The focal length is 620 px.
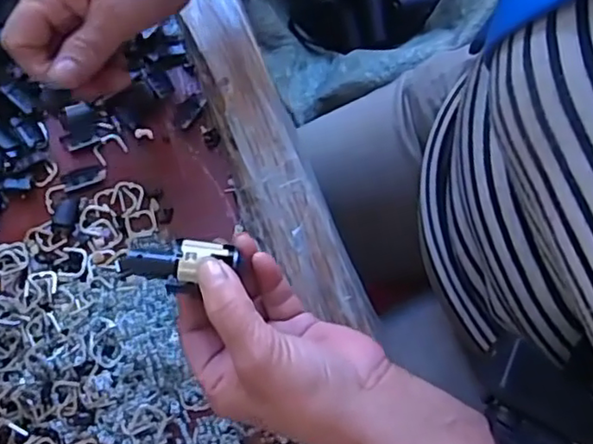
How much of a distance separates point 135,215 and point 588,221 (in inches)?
10.28

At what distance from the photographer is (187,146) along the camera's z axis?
40.5 cm

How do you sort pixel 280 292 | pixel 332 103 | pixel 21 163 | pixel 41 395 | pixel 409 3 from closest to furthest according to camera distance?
pixel 280 292 < pixel 41 395 < pixel 21 163 < pixel 332 103 < pixel 409 3

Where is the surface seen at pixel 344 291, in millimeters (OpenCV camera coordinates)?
(29, 42, 371)

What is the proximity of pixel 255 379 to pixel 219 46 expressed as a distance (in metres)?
0.237

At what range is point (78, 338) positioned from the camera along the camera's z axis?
36.1 cm

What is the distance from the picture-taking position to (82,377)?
356 millimetres

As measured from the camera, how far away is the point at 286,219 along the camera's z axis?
380mm

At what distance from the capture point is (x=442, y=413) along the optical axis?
27.5 cm

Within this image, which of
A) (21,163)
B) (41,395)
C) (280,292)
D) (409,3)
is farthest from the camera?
(409,3)

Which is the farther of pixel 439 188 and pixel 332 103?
pixel 332 103

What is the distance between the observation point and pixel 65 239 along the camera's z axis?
0.385 metres

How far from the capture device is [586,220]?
0.243 meters

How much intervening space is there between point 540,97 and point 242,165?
0.638ft

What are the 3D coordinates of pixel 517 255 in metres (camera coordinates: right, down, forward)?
(0.123, 0.019, 0.347)

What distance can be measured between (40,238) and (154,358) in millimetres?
108

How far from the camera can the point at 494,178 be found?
0.358 m

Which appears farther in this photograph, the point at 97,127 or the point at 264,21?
the point at 264,21

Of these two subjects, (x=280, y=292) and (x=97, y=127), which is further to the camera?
(x=97, y=127)

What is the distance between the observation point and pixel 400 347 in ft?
1.659

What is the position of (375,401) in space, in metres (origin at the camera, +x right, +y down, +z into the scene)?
(0.033, 0.076, 0.261)

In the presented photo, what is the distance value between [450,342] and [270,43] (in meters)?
0.367

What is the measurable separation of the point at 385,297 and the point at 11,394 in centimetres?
31.4
